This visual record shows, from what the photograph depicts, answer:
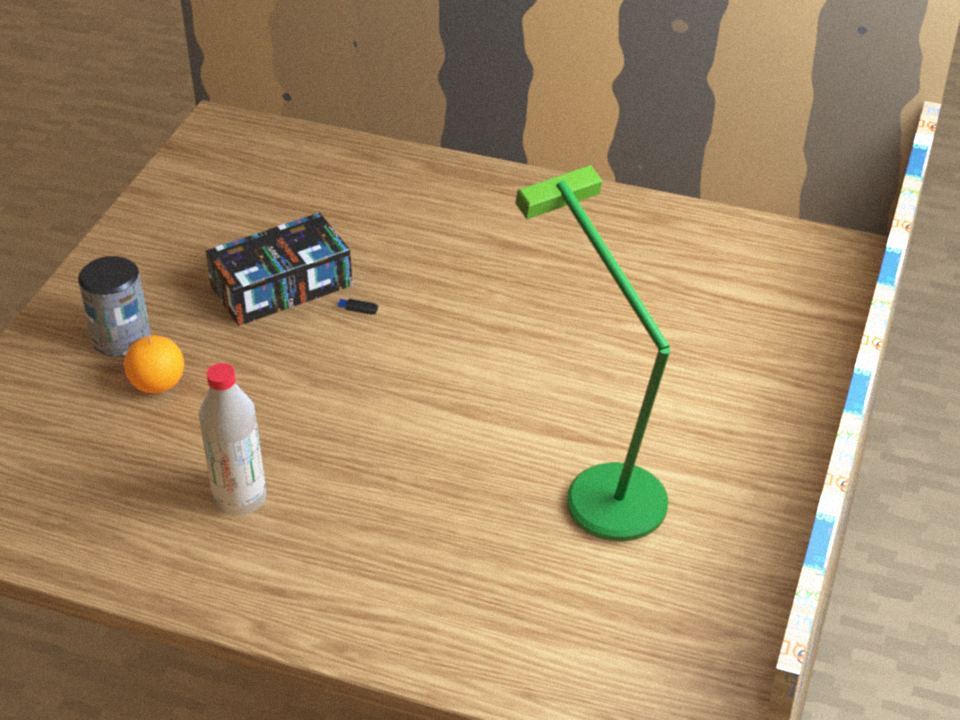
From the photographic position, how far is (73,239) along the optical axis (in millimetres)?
3255

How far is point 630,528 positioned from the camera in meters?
1.79

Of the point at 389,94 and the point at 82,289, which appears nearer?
the point at 82,289

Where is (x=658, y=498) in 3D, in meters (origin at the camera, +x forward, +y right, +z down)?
(1.824, 0.202, 0.157)

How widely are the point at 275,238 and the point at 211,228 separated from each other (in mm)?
159

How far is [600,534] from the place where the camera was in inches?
70.62

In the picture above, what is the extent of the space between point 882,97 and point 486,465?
71.1cm

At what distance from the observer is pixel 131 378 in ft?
6.40

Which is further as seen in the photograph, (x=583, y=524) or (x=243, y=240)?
(x=243, y=240)

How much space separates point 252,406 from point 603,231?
65.8cm

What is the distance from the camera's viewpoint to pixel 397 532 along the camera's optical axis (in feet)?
5.95

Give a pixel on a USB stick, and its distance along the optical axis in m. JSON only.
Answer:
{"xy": [358, 306], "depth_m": 2.086}

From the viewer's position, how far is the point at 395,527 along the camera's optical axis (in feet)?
5.96

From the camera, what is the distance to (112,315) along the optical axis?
6.500ft

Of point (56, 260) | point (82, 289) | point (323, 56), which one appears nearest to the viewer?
point (82, 289)

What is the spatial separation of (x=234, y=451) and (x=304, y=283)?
0.38 m

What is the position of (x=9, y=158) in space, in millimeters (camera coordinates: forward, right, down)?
(3464, -1012, -433)

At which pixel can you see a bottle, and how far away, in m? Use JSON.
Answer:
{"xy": [231, 444], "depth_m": 1.756}

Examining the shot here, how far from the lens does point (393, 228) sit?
222.4 centimetres
